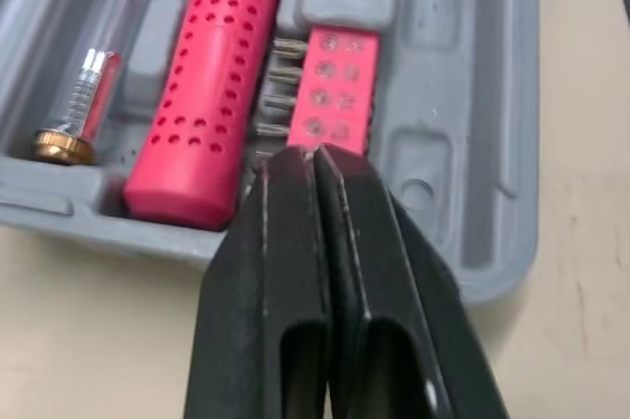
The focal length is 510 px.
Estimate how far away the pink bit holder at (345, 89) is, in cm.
11.4
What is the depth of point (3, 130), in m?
0.11
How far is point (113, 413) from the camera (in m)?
0.11
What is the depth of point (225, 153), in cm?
11.0
